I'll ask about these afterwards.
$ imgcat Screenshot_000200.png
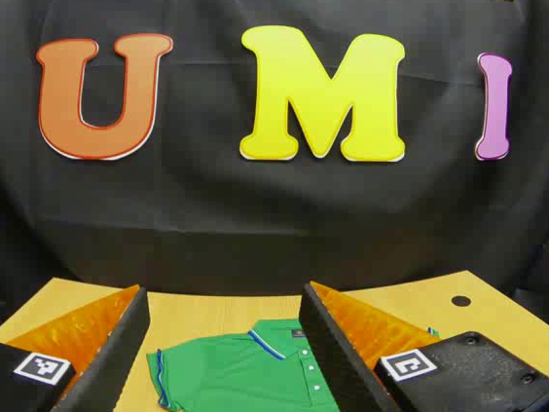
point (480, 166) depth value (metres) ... 0.639
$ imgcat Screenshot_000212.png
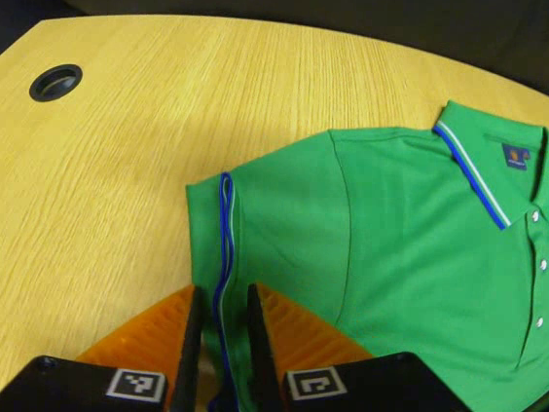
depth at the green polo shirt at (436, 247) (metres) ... 0.169
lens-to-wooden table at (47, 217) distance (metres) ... 0.151
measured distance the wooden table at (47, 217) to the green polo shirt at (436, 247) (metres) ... 0.234
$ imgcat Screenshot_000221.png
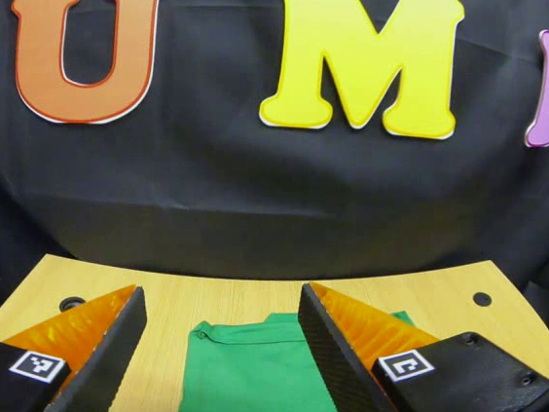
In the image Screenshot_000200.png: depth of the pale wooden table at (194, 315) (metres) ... 0.564
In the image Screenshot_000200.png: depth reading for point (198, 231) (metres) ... 0.603
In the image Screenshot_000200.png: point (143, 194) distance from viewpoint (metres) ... 0.572
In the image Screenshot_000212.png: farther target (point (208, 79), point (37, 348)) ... point (208, 79)
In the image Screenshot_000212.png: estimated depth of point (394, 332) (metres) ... 0.142
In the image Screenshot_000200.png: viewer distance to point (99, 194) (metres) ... 0.557
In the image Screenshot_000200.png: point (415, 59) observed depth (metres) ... 0.572
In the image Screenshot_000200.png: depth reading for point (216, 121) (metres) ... 0.562
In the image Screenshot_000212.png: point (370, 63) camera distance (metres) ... 0.250
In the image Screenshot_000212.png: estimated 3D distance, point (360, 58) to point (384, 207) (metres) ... 0.173
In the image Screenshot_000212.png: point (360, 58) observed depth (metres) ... 0.253
